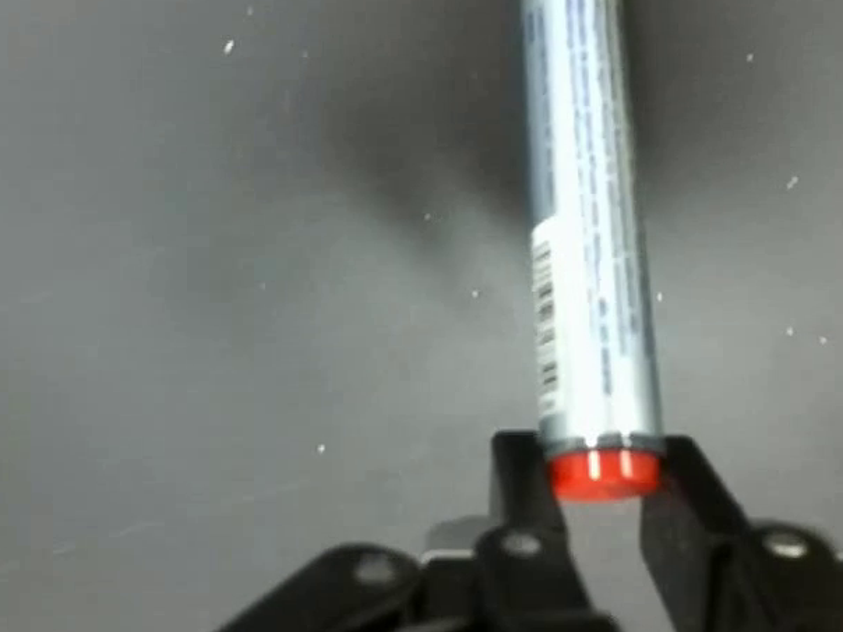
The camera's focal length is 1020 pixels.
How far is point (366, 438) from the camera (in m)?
0.259
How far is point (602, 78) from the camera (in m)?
0.173
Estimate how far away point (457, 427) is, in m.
0.258
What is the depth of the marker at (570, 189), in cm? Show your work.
True size ≈ 1.7 cm
Edges: (531, 191), (632, 186)
Apparent size = √((632 - 531)² + (191 - 186)²) = 101 px
Distance from the camera = focal length × true size / apparent size = 1020 × 1.7 / 101 = 17.2 cm
